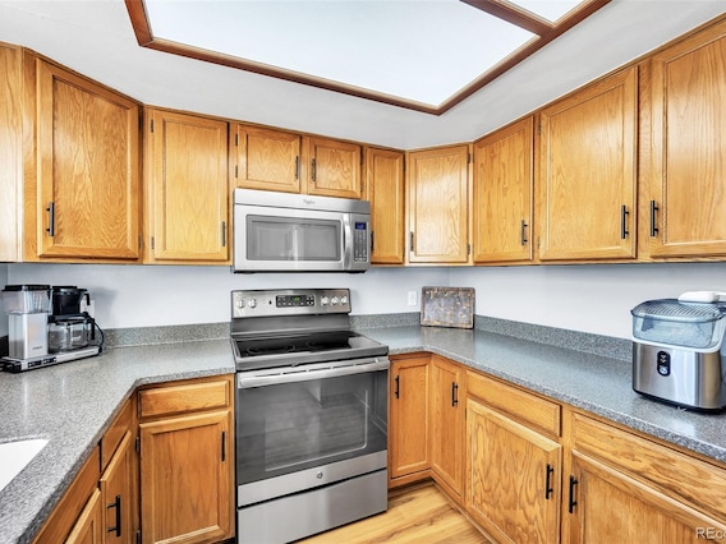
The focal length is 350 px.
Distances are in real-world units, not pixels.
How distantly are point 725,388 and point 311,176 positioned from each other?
6.60 feet

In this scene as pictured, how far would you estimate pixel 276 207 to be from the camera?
6.46 ft

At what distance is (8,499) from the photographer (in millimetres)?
688

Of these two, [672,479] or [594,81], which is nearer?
[672,479]

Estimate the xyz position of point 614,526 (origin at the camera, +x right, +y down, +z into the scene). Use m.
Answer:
(0.83, 0.85, 1.13)

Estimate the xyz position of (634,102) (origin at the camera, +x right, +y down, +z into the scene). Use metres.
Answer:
(1.07, -0.66, 1.33)

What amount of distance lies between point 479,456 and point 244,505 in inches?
45.7

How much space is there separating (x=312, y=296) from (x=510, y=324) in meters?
1.35

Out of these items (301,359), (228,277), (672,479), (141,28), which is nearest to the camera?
(672,479)

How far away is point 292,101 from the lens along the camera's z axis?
168cm

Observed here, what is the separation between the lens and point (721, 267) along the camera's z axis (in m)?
1.34

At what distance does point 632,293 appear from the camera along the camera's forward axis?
5.43 feet

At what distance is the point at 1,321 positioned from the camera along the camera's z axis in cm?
167

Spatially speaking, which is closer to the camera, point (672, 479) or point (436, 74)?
point (672, 479)

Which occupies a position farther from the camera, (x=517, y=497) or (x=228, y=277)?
(x=228, y=277)

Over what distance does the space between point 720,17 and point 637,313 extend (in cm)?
99

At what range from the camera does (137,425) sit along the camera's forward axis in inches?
58.6

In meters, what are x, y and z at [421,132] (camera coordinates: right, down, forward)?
(0.35, -0.84, 2.07)

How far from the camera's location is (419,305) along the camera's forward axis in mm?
2728

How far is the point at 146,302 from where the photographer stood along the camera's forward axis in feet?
6.72

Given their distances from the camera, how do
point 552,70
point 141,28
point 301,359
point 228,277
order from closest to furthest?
point 141,28 < point 552,70 < point 301,359 < point 228,277

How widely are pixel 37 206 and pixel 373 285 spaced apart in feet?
6.12

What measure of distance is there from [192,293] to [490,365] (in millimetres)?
1756
